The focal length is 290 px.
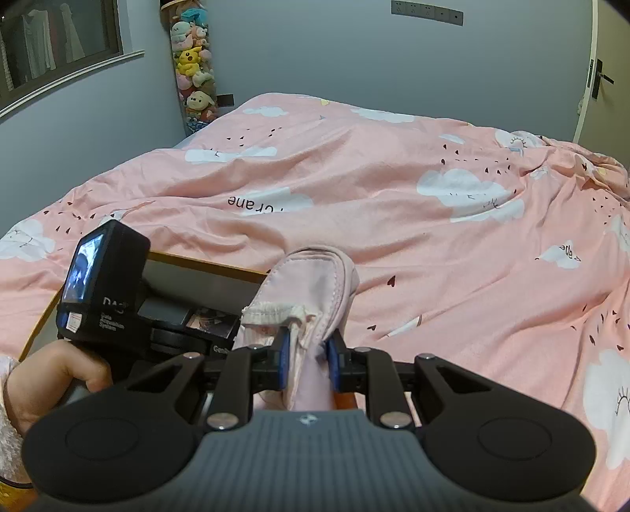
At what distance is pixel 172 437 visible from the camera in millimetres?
47

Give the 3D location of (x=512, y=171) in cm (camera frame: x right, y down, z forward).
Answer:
(45.5, -21.7, 54.1)

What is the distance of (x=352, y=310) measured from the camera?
0.344m

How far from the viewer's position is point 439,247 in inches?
15.49

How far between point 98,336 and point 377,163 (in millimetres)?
452

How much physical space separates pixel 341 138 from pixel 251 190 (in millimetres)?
192

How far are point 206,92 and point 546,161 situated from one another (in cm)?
190.7

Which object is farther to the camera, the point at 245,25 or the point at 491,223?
the point at 245,25

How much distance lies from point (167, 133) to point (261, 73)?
2.328 ft

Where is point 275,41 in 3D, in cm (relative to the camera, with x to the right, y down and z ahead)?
(-23.0, -130.4, 133.7)

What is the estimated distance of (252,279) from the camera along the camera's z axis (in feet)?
0.842

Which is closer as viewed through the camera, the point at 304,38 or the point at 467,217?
the point at 467,217

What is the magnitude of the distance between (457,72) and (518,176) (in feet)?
3.300

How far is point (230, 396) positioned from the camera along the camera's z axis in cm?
6.6

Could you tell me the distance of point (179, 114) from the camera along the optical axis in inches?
64.77

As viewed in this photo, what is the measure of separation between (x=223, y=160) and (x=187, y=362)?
513 millimetres

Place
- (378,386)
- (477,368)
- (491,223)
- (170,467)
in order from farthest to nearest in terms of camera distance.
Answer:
1. (491,223)
2. (477,368)
3. (378,386)
4. (170,467)

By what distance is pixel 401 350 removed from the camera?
25.9 centimetres

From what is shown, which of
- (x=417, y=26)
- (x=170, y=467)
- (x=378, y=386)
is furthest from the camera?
(x=417, y=26)

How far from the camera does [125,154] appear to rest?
1.348m

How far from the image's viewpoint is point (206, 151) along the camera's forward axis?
576 millimetres

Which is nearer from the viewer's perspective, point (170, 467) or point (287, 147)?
point (170, 467)

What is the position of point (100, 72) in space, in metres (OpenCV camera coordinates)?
(-1.137, -1.023, 0.976)
